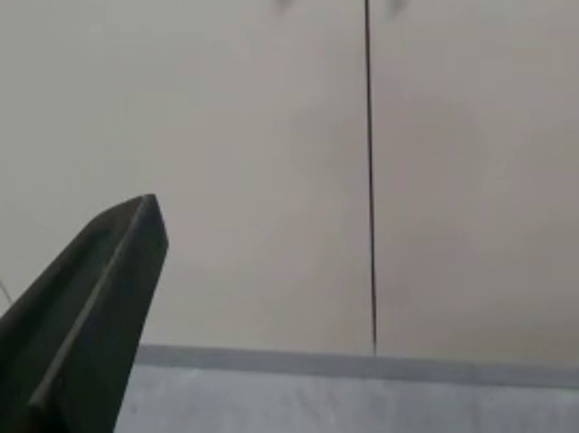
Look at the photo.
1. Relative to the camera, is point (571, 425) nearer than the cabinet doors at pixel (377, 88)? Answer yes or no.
No
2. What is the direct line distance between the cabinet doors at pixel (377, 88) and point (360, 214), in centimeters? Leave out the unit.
13
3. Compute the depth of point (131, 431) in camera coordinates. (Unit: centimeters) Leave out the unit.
84
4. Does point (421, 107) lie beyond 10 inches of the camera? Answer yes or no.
Yes
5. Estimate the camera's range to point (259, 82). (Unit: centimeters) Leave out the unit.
56
